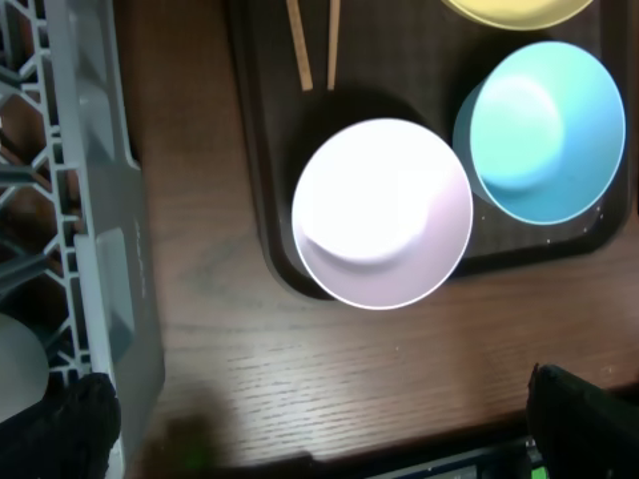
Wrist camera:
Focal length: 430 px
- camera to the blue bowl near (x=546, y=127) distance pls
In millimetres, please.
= 334
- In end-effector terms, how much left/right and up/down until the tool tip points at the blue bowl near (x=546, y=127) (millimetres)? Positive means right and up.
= 180, 4
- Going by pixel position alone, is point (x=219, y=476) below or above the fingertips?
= below
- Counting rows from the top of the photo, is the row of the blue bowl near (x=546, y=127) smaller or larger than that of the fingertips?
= smaller
